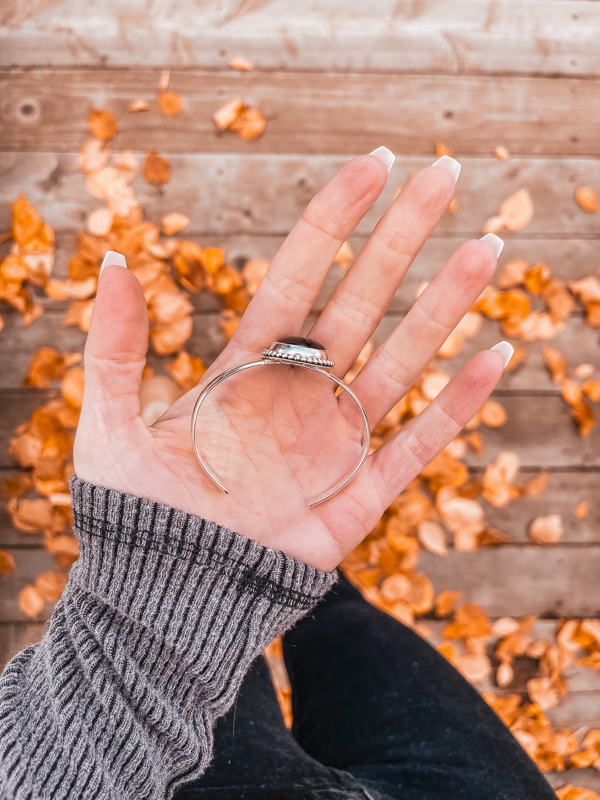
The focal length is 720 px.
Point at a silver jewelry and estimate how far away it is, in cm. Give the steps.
Pixel: (290, 358)
Opposite edges: (194, 406), (344, 384)
Apparent size = sqrt((344 - 194)^2 + (406 - 384)^2) = 152 px
Real size ≈ 5.5 cm
Distance from the camera = focal length * real size / apparent size = 720 * 5.5 / 152 = 26.1 cm
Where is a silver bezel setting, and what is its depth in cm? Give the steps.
Pixel: (298, 357)
Opposite edges: (261, 351), (334, 363)
Apparent size = sqrt((334 - 261)^2 + (363 - 351)^2) = 74 px
Real size ≈ 2.7 cm
Distance from the camera = focal length * real size / apparent size = 720 * 2.7 / 74 = 26.3 cm
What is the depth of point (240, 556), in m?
0.264
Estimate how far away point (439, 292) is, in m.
0.281
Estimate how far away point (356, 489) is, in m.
0.291
